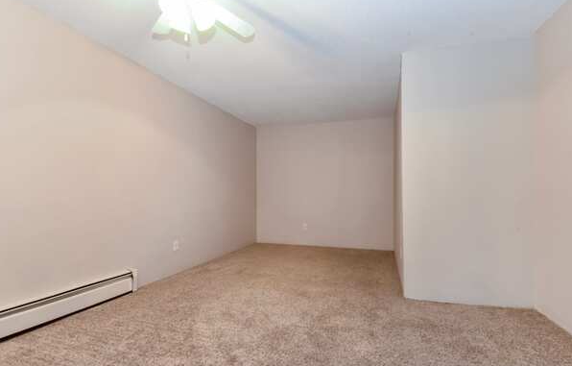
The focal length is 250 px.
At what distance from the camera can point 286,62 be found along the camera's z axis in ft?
8.30

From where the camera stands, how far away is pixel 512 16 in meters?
1.84

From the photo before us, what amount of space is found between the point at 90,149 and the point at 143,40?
3.32 ft

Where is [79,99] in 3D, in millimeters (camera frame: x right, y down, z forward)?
(-1658, -666, 2075)

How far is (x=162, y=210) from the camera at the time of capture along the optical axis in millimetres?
2857

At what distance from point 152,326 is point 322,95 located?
121 inches

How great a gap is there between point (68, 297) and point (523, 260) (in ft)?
11.9

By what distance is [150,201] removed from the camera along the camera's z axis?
2707 mm

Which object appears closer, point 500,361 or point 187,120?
point 500,361

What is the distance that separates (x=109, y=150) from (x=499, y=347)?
328cm

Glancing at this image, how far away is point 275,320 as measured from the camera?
6.20ft

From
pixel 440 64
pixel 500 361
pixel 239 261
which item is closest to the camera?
pixel 500 361

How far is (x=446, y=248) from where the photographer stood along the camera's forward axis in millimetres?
2203

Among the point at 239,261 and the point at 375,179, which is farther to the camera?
the point at 375,179

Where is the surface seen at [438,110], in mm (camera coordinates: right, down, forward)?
(1363, -640, 2256)

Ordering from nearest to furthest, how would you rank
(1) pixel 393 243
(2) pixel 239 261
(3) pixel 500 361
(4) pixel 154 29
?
(3) pixel 500 361, (4) pixel 154 29, (2) pixel 239 261, (1) pixel 393 243

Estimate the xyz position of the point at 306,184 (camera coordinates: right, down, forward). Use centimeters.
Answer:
(39, 4, 472)

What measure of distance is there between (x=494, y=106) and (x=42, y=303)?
381cm

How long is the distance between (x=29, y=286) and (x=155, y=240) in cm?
106

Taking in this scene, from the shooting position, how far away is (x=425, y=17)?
1.85m

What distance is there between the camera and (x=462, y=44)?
2193 mm

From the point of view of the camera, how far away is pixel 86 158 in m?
2.12
